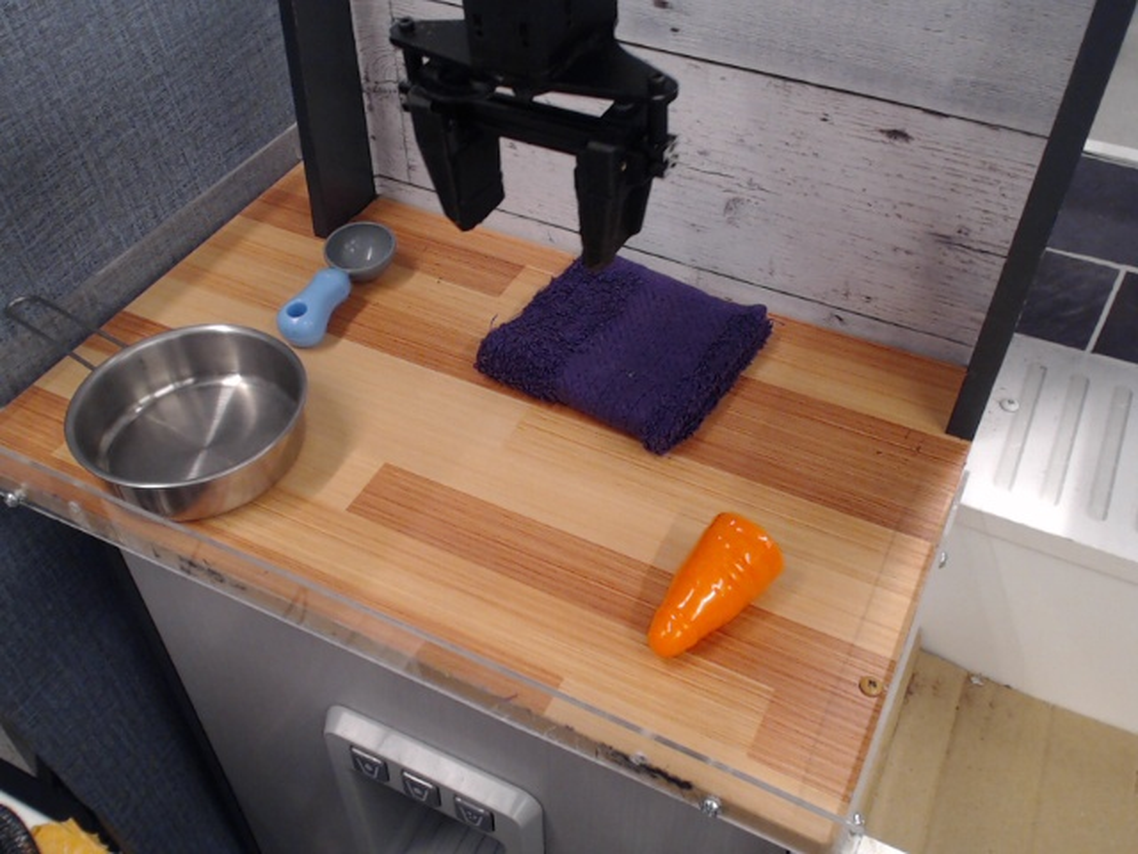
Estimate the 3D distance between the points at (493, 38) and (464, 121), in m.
0.043
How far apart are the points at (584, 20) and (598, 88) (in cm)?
2.8
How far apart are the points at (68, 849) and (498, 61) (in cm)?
24.5
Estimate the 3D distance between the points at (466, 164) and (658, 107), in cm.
8.2
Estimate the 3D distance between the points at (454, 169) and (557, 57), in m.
0.060
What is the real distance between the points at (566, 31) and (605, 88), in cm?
2.3
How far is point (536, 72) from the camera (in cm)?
32.4
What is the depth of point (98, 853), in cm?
26.2
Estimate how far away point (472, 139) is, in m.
0.380
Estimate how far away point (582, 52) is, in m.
0.336
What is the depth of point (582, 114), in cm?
34.5
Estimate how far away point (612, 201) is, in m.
0.338
